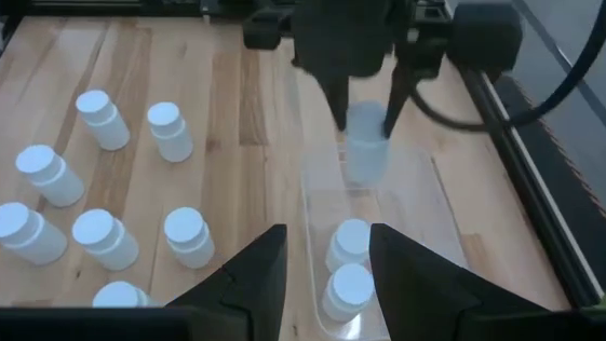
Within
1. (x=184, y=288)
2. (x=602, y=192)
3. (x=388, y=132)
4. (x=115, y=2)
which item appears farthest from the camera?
(x=602, y=192)

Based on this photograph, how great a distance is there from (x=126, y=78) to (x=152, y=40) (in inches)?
3.67

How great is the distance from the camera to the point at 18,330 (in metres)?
0.034

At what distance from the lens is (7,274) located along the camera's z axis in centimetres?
35.1

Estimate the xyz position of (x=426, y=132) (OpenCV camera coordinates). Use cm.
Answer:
(17.5, -5.4, 50.4)

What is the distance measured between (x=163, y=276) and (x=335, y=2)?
0.311 meters

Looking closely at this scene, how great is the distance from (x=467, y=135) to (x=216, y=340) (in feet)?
1.740

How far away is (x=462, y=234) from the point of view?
0.417 m

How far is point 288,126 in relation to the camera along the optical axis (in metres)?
0.491

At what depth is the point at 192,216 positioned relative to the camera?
32.9 centimetres

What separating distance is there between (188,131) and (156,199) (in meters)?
0.091

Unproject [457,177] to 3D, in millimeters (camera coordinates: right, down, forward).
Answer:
(202, 9, 464)

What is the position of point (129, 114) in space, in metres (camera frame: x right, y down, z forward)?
(-0.241, -0.077, 0.481)

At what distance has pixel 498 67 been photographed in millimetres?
211

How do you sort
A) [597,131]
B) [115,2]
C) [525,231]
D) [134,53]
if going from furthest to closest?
[597,131]
[115,2]
[134,53]
[525,231]

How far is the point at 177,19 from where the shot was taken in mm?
609

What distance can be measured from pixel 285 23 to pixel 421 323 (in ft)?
0.747

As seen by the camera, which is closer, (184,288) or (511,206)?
(184,288)

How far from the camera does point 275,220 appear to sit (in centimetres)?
41.0

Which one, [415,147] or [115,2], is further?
[115,2]

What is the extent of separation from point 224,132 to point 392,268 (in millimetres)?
419

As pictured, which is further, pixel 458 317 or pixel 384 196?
pixel 384 196

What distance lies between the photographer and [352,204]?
0.429 meters
